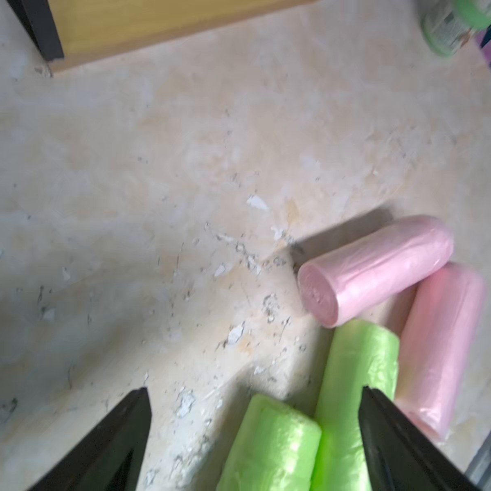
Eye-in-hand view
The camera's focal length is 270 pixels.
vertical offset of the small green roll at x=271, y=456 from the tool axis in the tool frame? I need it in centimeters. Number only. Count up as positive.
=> -8.6
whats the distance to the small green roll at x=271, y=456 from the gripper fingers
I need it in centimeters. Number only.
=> 9.1
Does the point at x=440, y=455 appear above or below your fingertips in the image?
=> below
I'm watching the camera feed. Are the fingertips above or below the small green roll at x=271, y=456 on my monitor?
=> above
